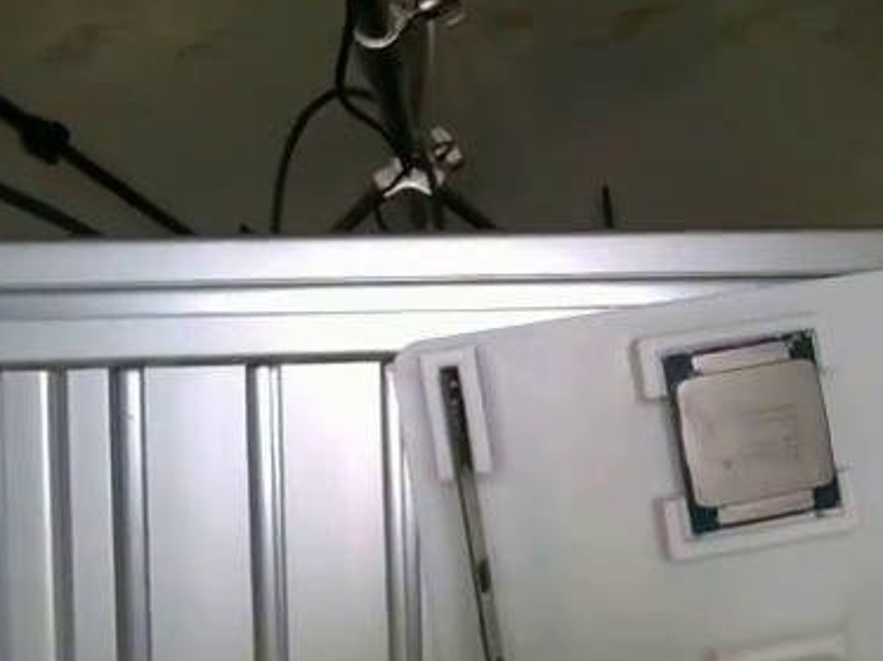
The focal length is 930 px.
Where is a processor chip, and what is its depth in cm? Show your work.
Position in the image: (751, 409)
Opposite edges: (737, 345), (767, 517)
Size in the image = √((767 − 737)² + (517 − 345)²) = 175 px
True size ≈ 5.0 cm
Distance = focal length × true size ÷ size in the image = 930 × 5.0 ÷ 175 = 26.6 cm
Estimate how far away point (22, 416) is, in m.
0.267
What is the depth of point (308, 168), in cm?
109.7
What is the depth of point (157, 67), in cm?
108.9
